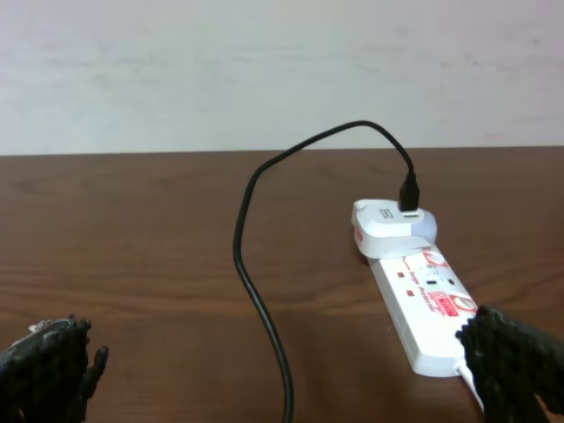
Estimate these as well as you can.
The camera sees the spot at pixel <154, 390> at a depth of 26.1 cm.
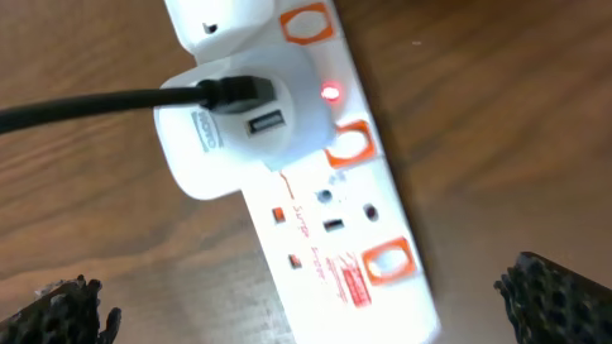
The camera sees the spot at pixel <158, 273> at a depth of 23.0 cm.
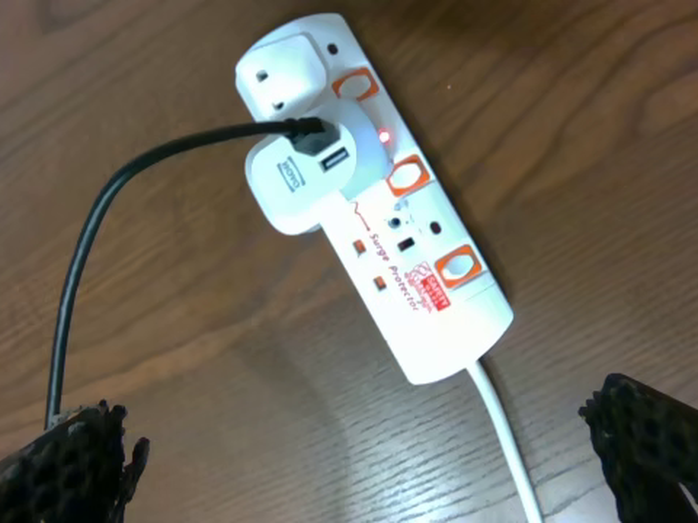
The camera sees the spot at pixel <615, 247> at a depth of 24.9 cm.
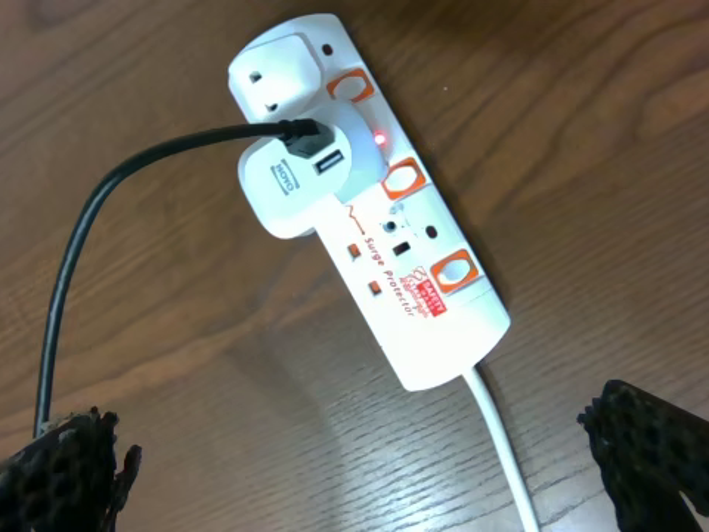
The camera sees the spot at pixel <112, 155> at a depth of 30.7 cm.
